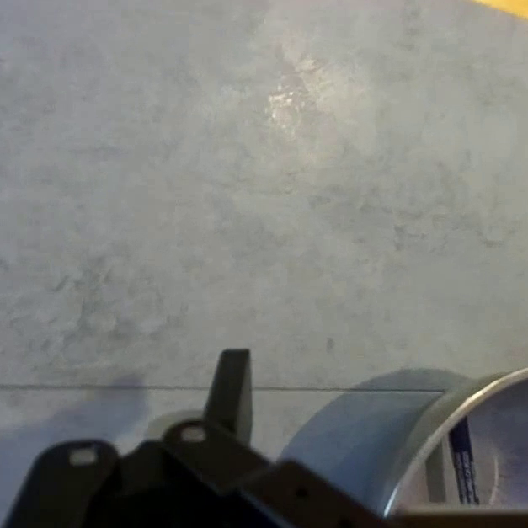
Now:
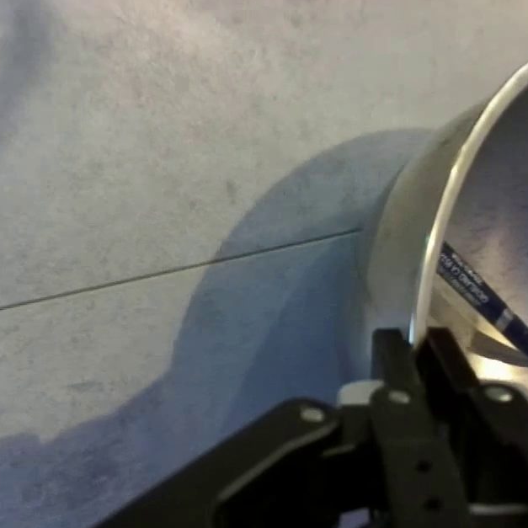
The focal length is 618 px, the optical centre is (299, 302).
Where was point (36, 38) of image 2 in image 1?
[242, 230]
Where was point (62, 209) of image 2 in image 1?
[224, 333]
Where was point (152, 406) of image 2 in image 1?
hidden
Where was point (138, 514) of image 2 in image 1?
on the gripper
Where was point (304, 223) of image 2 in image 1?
[371, 377]
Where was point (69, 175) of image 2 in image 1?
[234, 313]
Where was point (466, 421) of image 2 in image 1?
on the gripper
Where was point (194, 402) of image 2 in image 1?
hidden
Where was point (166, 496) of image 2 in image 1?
on the gripper
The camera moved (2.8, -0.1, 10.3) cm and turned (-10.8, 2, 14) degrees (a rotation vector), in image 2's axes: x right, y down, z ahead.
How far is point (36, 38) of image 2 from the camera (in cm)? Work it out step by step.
Same point in image 1: (242, 230)
Lens distortion: small
Corrected for the turn = (242, 230) rotated by (10.8, -2, -14) degrees = (187, 128)
Parallax in x = 187 - 36 = 151 px
Pixels from centre = 187 - 299 = -112 px
Depth = (focal length * move right - pixels from centre * move ahead) / parallax = (618 * 2.8 - (-112) * 10.3) / 151 = (1730.4 - (-1153.6)) / 151 = 2884 / 151 = 19.1 cm
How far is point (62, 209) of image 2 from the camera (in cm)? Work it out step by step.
Same point in image 1: (224, 333)
Lens distortion: small
Corrected for the turn = (224, 333) rotated by (10.8, -2, -14) degrees = (197, 237)
Parallax in x = 197 - 62 = 135 px
Pixels from centre = 197 - 299 = -102 px
Depth = (focal length * move right - pixels from centre * move ahead) / parallax = (618 * 2.8 - (-102) * 10.3) / 135 = (1730.4 - (-1050.6)) / 135 = 2781 / 135 = 20.6 cm
